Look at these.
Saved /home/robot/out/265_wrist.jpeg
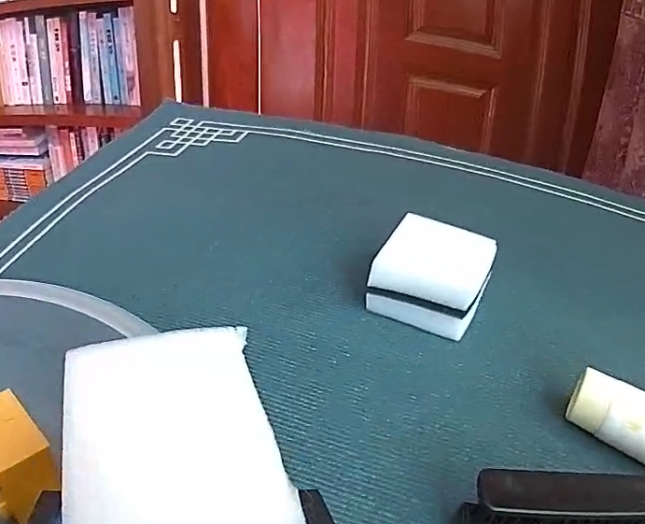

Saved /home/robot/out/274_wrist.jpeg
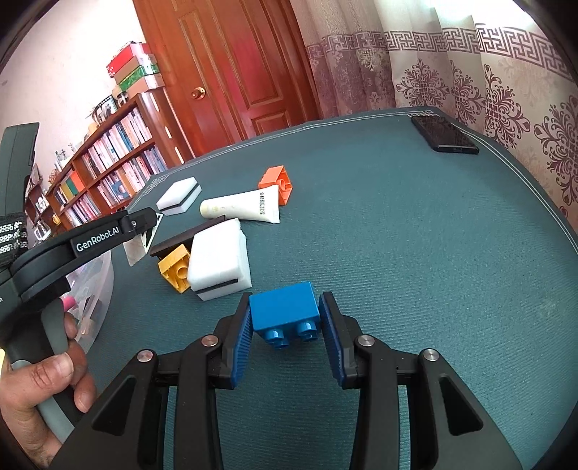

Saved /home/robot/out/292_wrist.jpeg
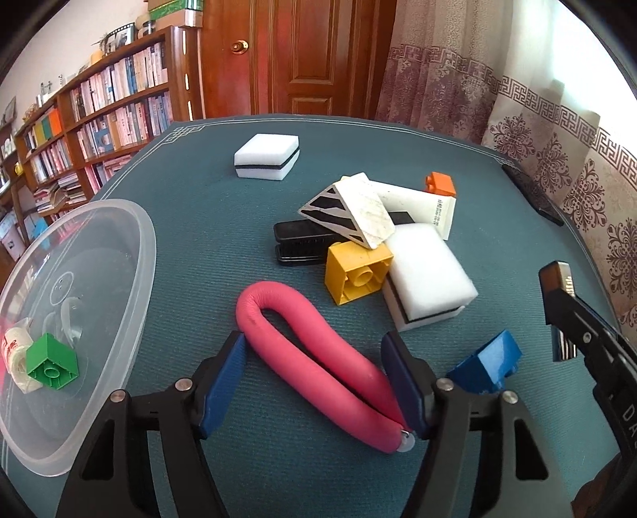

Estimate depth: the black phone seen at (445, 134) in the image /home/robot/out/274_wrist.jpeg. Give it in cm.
That's 24.2cm.
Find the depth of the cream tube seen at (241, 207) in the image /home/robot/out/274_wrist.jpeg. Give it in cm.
About 22.3cm.
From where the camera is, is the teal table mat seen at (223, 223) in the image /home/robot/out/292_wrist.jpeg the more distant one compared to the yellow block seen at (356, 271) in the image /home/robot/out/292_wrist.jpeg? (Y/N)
Y
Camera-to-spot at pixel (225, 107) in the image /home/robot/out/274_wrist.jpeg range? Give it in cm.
Its depth is about 96.3cm.
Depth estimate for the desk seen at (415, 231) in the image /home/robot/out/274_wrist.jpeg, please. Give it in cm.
It's roughly 15.7cm from the lens.
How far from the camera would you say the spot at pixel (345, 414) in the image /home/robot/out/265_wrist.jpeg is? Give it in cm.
I'd say 21.2cm.
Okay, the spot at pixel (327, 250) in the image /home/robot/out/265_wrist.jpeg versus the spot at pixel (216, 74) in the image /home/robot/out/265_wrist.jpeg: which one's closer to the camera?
It's the spot at pixel (327, 250) in the image /home/robot/out/265_wrist.jpeg.
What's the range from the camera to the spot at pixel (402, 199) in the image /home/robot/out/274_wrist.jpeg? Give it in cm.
About 18.8cm from the camera.
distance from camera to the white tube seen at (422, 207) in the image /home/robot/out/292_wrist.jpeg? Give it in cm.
Roughly 17.6cm.
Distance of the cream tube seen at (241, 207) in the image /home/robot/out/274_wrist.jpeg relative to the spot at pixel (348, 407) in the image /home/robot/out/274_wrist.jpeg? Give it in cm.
Roughly 19.7cm in a straight line.
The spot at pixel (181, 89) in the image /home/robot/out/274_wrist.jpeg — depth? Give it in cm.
Estimated at 87.9cm.
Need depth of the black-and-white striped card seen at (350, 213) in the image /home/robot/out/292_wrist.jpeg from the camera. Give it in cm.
12.3cm, roughly.
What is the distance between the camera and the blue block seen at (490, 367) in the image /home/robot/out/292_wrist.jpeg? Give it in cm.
Roughly 8.7cm.
